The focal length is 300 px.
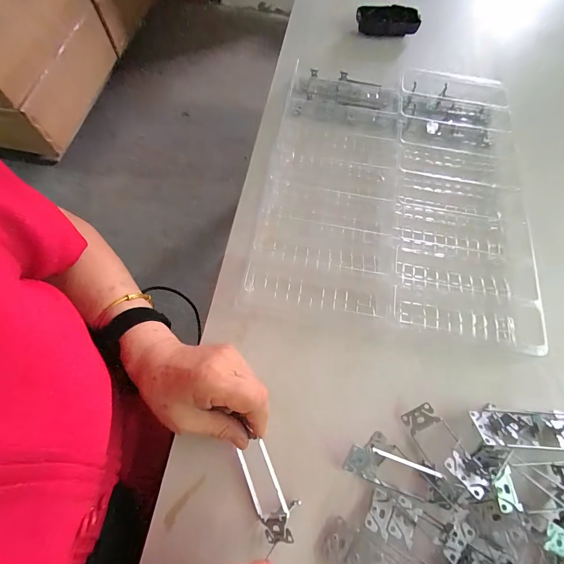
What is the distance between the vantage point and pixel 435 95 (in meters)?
0.452

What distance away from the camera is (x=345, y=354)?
32.7 centimetres

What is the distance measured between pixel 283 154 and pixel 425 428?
380mm

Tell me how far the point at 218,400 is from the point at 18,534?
130mm

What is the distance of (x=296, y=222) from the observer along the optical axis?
39.7 centimetres

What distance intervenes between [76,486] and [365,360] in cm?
26.5

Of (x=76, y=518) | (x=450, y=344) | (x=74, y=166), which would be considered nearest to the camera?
(x=76, y=518)

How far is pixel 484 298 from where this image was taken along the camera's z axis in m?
0.356

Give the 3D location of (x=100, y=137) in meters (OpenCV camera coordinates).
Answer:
(-0.770, -0.612, 1.258)

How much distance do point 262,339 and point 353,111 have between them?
36.7cm

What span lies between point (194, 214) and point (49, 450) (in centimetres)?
120.2

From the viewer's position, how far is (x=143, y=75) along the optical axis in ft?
4.378

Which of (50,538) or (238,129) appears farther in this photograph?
(238,129)

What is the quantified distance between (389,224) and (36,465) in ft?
1.317

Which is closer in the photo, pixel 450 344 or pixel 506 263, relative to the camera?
pixel 450 344

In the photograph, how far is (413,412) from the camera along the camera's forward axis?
30.3 centimetres

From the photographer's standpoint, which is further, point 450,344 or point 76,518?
point 450,344

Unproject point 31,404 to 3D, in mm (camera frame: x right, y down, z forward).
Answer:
(-155, 76, 183)

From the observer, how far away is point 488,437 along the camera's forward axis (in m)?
0.281

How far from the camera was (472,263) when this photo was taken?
0.373 m

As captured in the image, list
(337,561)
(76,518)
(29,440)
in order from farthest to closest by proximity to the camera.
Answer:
(337,561) → (76,518) → (29,440)

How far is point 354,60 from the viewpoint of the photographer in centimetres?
62.6

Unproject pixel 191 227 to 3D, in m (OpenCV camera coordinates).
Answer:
(-0.391, -0.236, 1.285)
